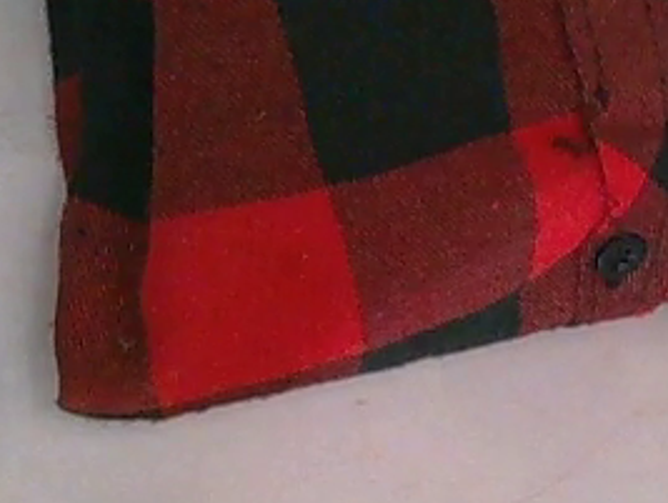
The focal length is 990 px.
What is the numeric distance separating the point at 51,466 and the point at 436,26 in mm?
113

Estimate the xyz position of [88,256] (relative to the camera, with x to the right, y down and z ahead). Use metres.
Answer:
(-0.044, 0.001, 0.189)

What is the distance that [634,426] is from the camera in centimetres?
25.1

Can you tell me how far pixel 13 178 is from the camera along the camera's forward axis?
206 mm

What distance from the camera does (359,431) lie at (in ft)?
0.73

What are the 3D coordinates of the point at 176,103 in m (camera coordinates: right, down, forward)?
(-0.025, -0.024, 0.171)

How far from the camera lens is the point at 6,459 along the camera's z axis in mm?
197

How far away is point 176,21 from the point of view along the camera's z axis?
17.0cm

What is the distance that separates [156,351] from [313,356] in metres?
0.03

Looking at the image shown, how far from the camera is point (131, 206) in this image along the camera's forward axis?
190 millimetres

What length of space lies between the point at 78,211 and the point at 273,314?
1.71 inches

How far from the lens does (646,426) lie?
253 mm

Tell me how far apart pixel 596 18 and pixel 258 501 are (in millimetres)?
122

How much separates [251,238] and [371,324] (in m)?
0.03

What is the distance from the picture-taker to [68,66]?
0.662 feet

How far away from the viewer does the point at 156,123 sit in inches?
6.74

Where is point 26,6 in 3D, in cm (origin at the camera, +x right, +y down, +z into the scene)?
(-6.1, -4.8, 21.2)

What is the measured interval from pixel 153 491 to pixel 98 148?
0.07 m
